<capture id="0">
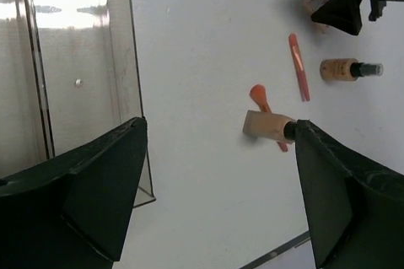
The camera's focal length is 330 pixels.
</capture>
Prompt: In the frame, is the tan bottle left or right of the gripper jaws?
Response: right

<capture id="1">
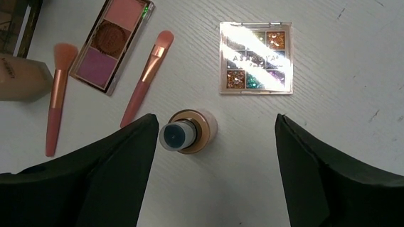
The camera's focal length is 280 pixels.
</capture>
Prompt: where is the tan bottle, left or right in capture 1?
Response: left

